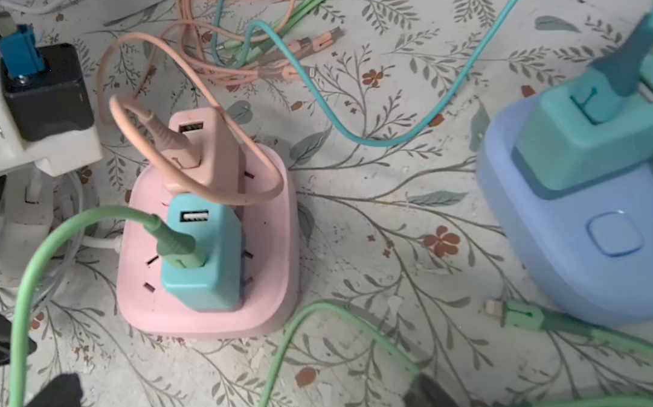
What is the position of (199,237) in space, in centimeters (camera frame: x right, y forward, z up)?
(-5.3, 16.2, -1.3)

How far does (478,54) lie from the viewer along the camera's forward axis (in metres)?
0.245

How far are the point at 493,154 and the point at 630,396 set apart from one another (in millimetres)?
102

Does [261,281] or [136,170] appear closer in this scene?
[261,281]

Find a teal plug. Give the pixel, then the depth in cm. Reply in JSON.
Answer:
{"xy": [208, 266], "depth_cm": 15.7}

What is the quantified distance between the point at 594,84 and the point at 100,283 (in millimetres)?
260

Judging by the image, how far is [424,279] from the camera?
0.223 meters

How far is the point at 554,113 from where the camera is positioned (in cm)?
16.2

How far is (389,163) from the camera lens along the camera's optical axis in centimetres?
24.7

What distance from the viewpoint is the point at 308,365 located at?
214 mm

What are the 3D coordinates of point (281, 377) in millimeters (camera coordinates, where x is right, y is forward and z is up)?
(-25, 213, -82)

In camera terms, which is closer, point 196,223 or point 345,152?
point 196,223

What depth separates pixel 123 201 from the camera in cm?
26.1

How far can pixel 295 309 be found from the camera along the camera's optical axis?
224 millimetres

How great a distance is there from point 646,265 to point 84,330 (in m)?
0.275

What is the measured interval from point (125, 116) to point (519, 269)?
19.1cm

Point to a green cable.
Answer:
[35,269]

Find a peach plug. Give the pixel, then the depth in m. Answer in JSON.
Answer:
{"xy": [206, 145], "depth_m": 0.176}

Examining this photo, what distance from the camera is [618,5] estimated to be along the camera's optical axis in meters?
0.265

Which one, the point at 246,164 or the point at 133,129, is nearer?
the point at 133,129
